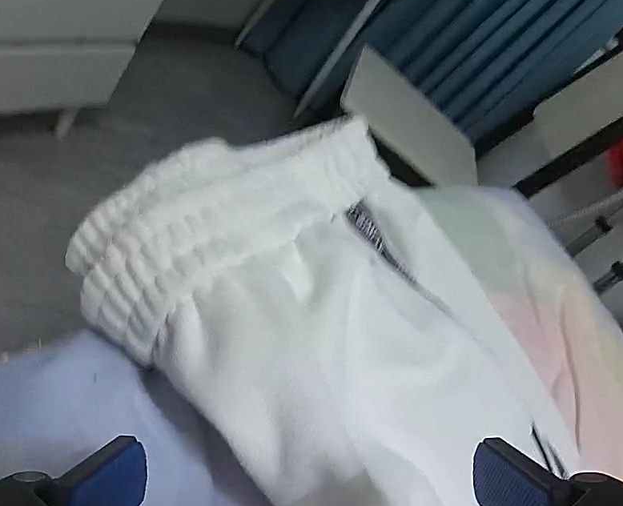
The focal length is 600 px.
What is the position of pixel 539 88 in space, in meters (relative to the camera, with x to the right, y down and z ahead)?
(0.654, -0.485, 1.602)

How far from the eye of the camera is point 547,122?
55.50 inches

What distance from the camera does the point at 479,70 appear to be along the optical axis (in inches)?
68.12

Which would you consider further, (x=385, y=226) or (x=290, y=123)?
(x=290, y=123)

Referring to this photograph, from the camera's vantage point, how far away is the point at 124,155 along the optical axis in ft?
4.56

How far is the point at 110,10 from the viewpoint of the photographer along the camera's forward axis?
41.19 inches

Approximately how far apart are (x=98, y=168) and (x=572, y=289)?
3.485 feet

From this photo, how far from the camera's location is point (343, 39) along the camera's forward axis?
6.021ft

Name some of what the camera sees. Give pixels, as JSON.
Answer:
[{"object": "pastel bedspread", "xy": [161, 450]}, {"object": "white garment", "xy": [344, 323]}]

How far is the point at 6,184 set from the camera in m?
1.12

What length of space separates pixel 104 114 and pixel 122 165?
7.05 inches

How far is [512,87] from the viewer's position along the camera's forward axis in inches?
66.27

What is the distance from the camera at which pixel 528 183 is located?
1290 mm

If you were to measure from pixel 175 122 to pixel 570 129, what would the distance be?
3.342 feet

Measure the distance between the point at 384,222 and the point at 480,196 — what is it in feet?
1.08

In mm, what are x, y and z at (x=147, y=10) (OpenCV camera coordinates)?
(-330, -498, 1121)
